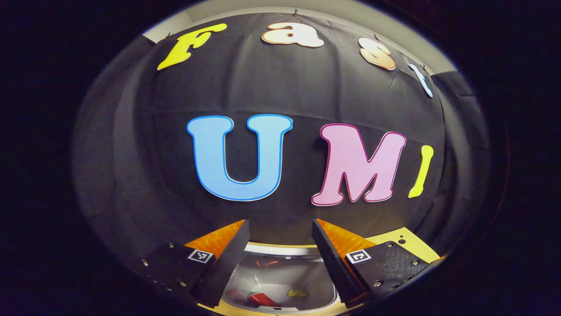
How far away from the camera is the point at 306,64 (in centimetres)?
36.6

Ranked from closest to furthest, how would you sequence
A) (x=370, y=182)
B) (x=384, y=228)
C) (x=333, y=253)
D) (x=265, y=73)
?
(x=333, y=253) → (x=265, y=73) → (x=370, y=182) → (x=384, y=228)

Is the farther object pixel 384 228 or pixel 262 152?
pixel 384 228

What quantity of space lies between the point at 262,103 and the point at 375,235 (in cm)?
85.9

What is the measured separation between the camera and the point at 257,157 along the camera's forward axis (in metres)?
0.414

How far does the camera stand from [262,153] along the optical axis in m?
0.410

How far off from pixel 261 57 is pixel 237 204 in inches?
23.19

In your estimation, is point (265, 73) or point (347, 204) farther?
point (347, 204)

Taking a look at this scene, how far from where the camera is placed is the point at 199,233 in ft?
1.650

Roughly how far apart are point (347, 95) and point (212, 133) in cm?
45.0

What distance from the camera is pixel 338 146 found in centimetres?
40.7

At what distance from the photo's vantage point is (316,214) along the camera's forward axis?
464 millimetres

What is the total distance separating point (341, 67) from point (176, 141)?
65.2 cm

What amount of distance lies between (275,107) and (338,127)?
205mm

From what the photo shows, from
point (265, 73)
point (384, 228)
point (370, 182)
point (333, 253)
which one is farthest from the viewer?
point (384, 228)

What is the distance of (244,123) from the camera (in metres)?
0.396

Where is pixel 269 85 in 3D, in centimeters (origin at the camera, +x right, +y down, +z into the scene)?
(-3.2, -25.3, 37.9)

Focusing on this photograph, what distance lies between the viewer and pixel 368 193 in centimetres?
43.8

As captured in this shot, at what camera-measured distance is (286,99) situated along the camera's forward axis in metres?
0.389

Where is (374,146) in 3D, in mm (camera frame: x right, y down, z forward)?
(324, -49, 403)

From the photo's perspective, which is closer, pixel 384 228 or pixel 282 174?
pixel 282 174

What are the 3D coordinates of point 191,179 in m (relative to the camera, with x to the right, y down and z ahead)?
(-0.323, 0.085, 0.430)

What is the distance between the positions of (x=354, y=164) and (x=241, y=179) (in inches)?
14.56
